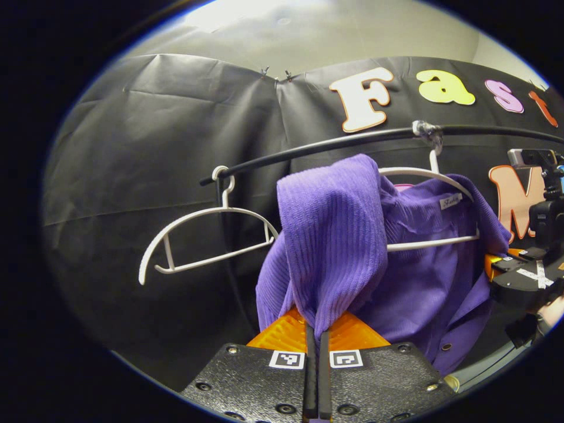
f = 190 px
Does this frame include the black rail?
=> Yep
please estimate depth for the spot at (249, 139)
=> 24 in
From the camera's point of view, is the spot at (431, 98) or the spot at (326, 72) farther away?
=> The spot at (326, 72)
